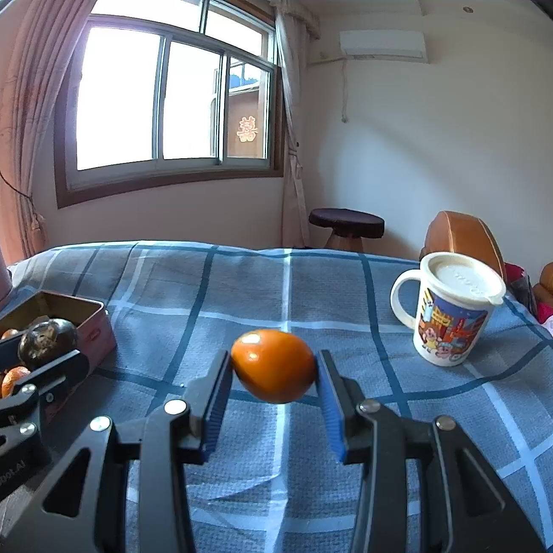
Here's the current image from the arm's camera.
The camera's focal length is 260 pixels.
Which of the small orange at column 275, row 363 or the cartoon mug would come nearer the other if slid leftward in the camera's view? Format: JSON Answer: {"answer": "the cartoon mug"}
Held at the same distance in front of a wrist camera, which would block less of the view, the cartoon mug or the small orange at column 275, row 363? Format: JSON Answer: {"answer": "the small orange"}
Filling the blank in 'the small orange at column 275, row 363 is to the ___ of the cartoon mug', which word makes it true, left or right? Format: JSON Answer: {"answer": "left"}
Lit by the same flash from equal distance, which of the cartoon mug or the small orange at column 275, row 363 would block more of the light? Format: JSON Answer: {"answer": "the cartoon mug"}
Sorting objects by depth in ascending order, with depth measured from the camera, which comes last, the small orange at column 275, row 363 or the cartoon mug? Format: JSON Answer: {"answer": "the cartoon mug"}
